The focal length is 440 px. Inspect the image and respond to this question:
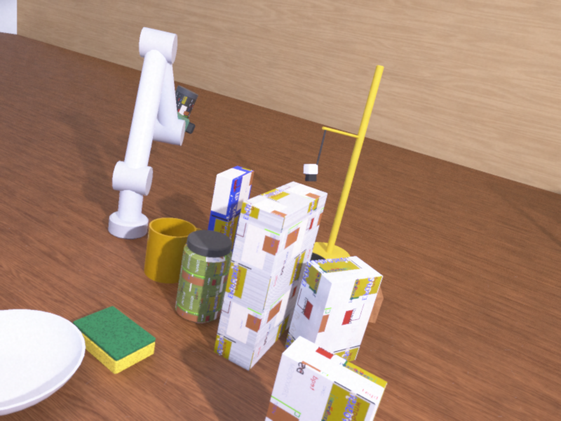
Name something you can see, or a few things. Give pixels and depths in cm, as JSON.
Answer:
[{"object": "mug", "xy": [166, 248], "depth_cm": 76.2}, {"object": "box", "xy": [267, 270], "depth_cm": 56.9}, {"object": "jar", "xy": [203, 276], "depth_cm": 66.3}]

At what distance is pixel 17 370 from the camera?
0.53 meters

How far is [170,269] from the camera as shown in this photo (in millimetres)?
778

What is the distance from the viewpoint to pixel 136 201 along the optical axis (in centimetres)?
89.9

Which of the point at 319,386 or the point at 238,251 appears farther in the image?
the point at 238,251

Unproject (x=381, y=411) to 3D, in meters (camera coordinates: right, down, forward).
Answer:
(0.139, 0.276, 0.603)

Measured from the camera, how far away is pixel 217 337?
2.075ft

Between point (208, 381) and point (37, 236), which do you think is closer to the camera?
point (208, 381)

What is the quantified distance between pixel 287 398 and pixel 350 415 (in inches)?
2.52

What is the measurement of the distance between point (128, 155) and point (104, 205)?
0.22m

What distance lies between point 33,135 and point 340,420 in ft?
4.67

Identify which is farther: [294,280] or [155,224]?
[155,224]

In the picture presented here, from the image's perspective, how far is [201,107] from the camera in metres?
2.70

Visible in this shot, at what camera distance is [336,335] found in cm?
64.2

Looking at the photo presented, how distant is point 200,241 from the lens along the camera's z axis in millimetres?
667

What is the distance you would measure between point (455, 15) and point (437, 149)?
78.5 cm

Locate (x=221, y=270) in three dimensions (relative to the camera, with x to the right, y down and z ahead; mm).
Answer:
(-91, 92, 671)

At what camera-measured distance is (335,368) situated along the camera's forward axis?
41.4cm
